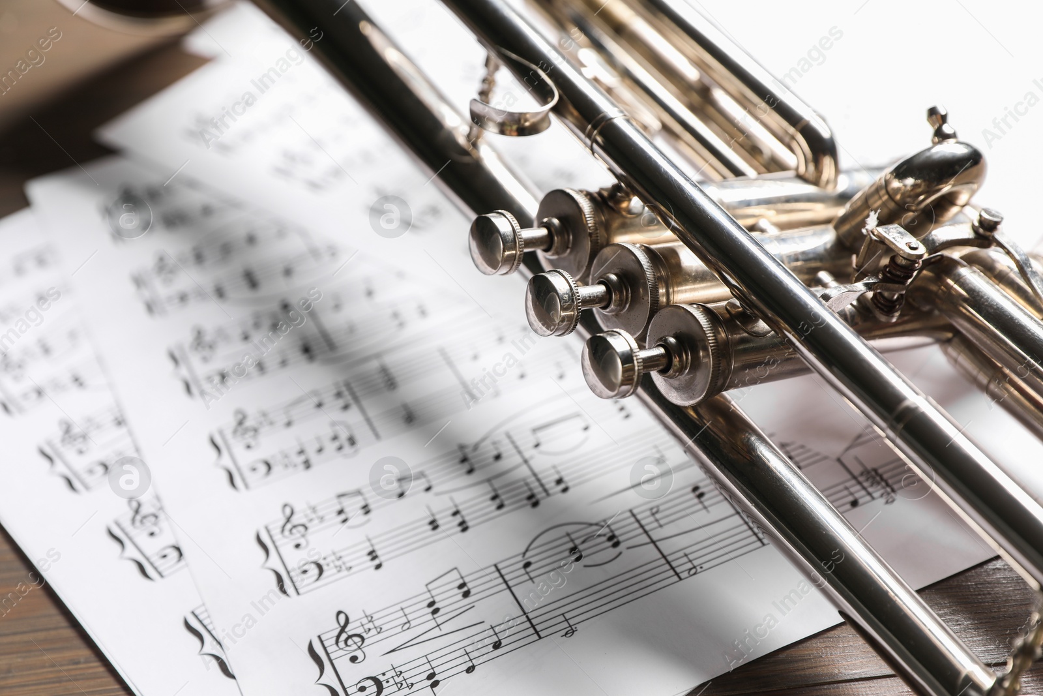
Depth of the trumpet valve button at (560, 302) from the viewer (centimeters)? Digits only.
30.9
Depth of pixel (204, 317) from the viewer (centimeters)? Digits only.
41.8
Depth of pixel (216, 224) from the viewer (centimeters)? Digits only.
45.9
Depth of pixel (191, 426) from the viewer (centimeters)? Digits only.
37.8
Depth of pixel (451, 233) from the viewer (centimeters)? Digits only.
45.9
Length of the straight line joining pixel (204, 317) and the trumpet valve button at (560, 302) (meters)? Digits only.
0.159
